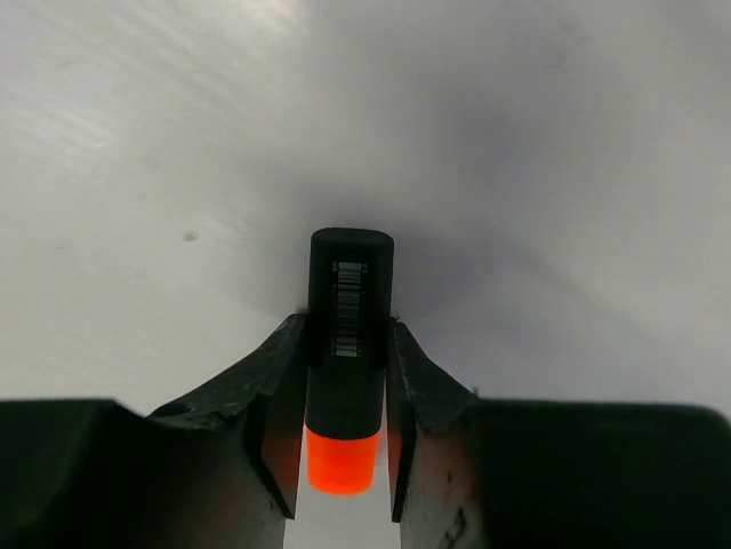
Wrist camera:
Need depth of the spot at pixel (705, 150) from the camera.

Approx. 12.2 cm.

Which is farther out, the spot at pixel (523, 469) or the spot at pixel (274, 103)?

The spot at pixel (274, 103).

am i right that the spot at pixel (616, 382) is further from camera than the spot at pixel (370, 40)

Yes.

Estimate depth: the spot at pixel (567, 103).

Approx. 11.7 cm.

What's the 3D distance the spot at pixel (705, 150) to the spot at pixel (616, 382)?

Approx. 8.4 cm.

What is the direct line distance between the spot at pixel (274, 103) and the spot at pixel (96, 151)?

Approx. 5.2 cm.

Range to the spot at pixel (96, 151)?

Approx. 12.2 cm.

